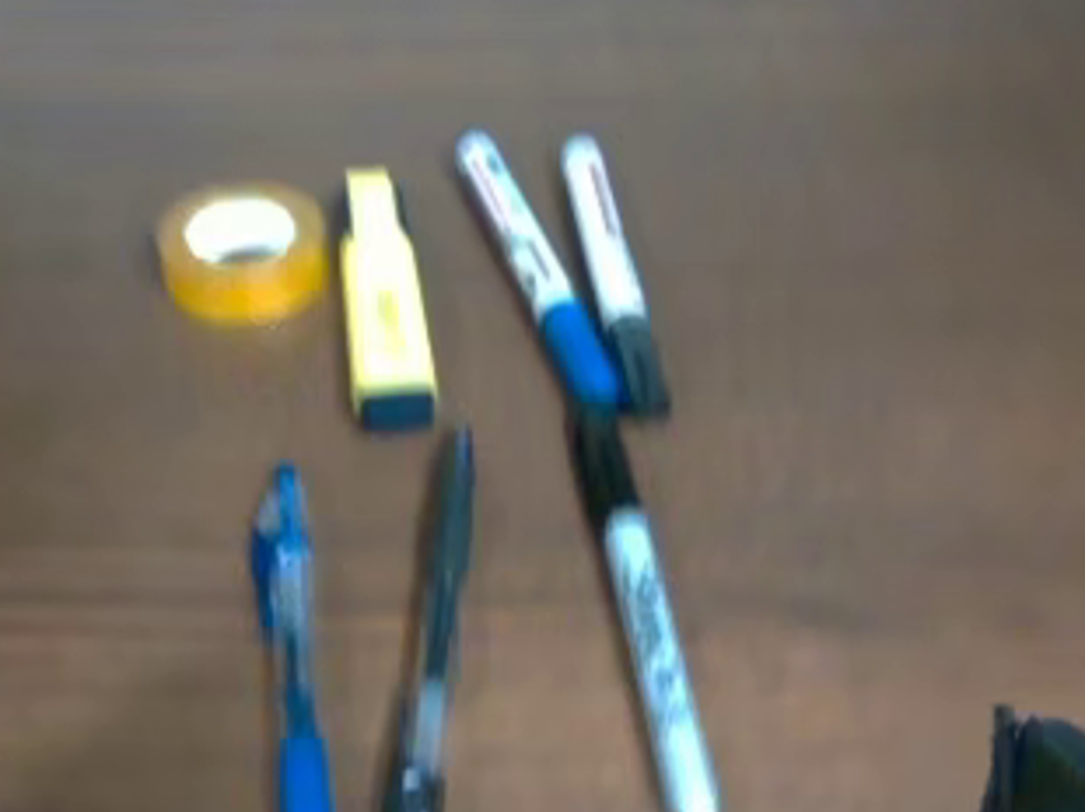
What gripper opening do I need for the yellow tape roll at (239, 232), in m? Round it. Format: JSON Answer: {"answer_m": 0.06}
